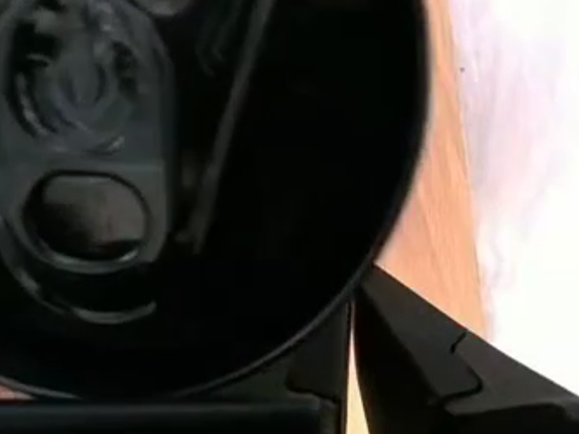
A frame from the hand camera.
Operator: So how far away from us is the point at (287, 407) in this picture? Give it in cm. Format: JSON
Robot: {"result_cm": 3.6}
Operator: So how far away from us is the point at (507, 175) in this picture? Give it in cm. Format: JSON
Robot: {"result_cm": 22.6}
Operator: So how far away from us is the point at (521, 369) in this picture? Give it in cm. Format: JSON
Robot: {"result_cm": 6.5}
